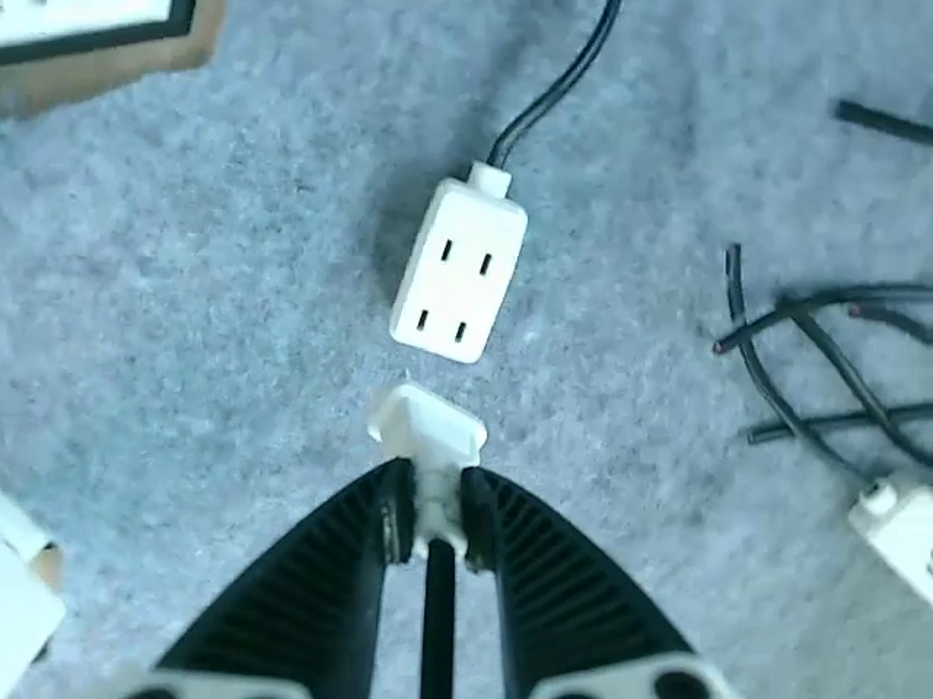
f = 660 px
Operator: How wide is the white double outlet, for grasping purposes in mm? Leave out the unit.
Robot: 30
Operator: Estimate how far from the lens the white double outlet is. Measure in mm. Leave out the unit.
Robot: 191
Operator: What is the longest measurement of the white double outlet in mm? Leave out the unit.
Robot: 57
